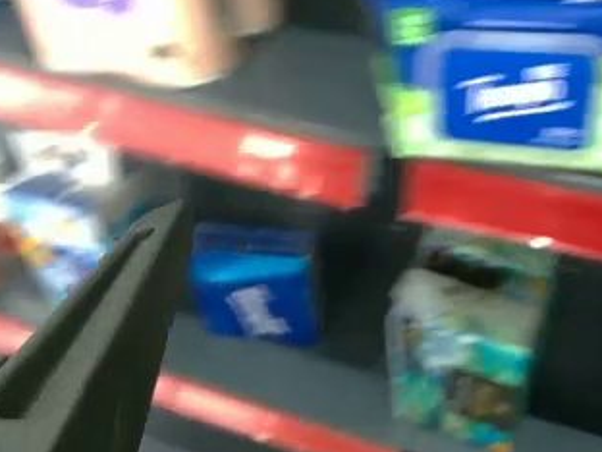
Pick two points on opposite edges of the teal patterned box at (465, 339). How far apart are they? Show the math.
Physical span ~ 13.9 cm
Edge pixels: (386, 321), (532, 354)
Span in the image = sqrt((532 - 386)**2 + (354 - 321)**2) = 150 px
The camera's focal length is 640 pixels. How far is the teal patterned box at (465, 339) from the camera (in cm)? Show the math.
Depth = focal length * physical span / span in the image = 640 * 13.9 / 150 = 59.3 cm
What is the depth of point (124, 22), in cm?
44.7
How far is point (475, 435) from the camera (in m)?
0.683
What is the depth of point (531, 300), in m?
0.596
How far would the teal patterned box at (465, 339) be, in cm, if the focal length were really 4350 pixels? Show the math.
Depth = focal length * physical span / span in the image = 4350 * 13.9 / 150 = 403.1 cm
